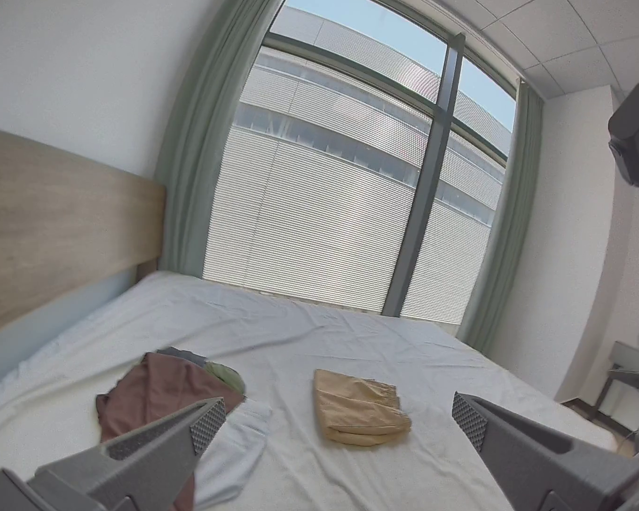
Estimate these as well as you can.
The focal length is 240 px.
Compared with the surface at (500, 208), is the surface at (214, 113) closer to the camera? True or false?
true

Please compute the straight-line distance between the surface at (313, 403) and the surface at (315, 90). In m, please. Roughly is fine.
1.77 m

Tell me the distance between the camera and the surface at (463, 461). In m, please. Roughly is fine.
0.41 m

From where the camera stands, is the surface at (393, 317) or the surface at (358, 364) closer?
the surface at (358, 364)

